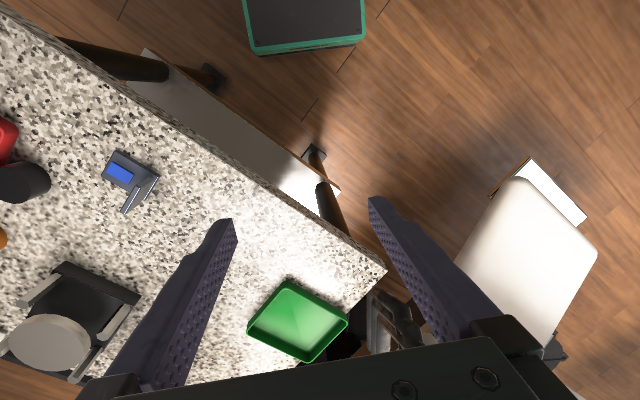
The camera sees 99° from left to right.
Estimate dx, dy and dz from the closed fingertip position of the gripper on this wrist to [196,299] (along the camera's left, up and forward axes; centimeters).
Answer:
(3.5, -2.5, -6.5)

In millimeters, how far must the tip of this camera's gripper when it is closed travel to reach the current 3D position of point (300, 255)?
294

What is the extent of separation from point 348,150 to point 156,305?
4.191 feet

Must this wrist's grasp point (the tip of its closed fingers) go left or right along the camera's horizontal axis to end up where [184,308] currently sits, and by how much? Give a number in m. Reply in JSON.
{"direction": "left", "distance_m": 0.036}

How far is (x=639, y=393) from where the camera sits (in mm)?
2277

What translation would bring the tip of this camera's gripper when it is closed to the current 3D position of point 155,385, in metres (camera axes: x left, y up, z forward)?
(0.032, -0.037, -0.095)

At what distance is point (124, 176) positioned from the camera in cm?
36.6

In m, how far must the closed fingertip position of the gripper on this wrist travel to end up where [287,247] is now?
0.286

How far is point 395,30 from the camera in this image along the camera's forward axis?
1161mm

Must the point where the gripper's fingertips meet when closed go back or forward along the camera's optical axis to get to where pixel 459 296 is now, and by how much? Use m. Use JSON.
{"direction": "back", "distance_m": 0.085}

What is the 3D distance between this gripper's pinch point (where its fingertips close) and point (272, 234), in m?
0.275

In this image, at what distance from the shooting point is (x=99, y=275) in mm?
432

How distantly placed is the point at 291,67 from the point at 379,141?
51.9 centimetres

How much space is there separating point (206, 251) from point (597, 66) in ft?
6.209

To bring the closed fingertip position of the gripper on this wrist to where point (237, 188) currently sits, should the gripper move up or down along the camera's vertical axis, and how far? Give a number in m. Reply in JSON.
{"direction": "up", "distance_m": 0.029}

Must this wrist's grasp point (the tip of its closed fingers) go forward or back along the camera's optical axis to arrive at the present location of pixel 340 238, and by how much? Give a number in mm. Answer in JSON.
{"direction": "forward", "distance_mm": 280}

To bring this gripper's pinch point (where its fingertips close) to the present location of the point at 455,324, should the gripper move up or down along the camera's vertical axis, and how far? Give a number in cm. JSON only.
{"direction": "down", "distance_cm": 2.2}

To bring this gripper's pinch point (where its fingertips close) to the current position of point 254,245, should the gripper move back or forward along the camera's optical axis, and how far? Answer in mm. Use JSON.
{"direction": "forward", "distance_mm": 269}

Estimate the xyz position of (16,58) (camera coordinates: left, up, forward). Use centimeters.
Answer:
(35.3, 16.5, 32.1)

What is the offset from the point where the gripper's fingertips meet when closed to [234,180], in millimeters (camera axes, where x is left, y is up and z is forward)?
(112, 40, 228)
